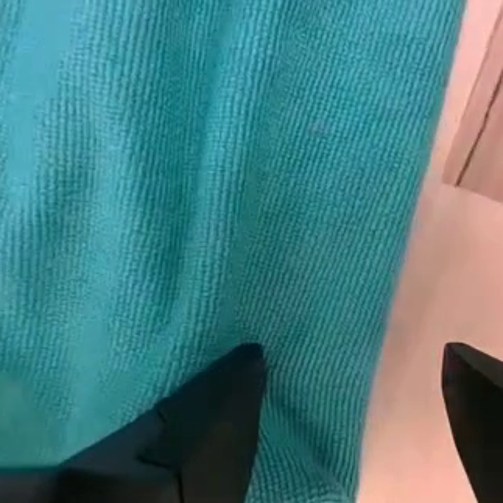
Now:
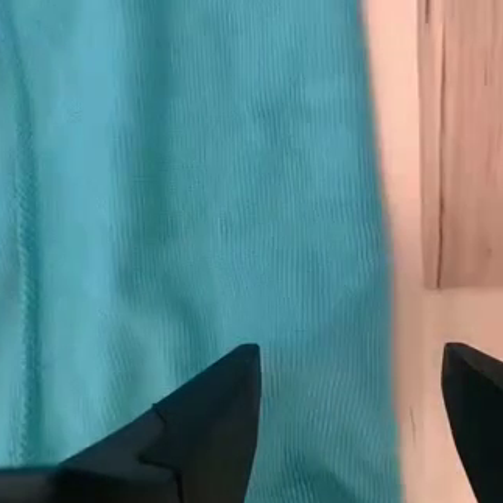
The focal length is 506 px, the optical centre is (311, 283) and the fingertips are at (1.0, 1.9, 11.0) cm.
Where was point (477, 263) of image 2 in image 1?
out of view
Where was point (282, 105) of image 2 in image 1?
out of view
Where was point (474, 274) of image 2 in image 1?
[500, 183]
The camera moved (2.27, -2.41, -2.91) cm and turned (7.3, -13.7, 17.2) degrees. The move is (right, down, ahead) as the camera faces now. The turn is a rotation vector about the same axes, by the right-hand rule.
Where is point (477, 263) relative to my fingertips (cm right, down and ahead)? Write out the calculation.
Same point in image 1: out of view, so can't triangulate
Depth ≈ 14.5 cm
Right of the camera = (x − centre x) × depth / focal length = (477 − 311) × 14.5 / 506 = 4.8 cm
Down from the camera = (y − centre y) × depth / focal length = (263 − 283) × 14.5 / 506 = -0.6 cm
Offset = (right, down, depth) − fingertips = (4.8, -0.6, 14.5) − (1.0, 1.9, 11.0) = (3.8, -2.5, 3.5) cm
Between the fingers? no
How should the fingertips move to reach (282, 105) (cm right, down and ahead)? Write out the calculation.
Same point in image 1: out of view, so can't triangulate
Depth ≈ 14.6 cm
Right of the camera = (x − centre x) × depth / focal length = (282 − 311) × 14.6 / 506 = -0.8 cm
Down from the camera = (y − centre y) × depth / focal length = (105 − 283) × 14.6 / 506 = -5.1 cm
Offset = (right, down, depth) − fingertips = (-0.8, -5.1, 14.6) − (1.0, 1.9, 11.0) = (-1.8, -7.0, 3.6) cm
Between the fingers? no
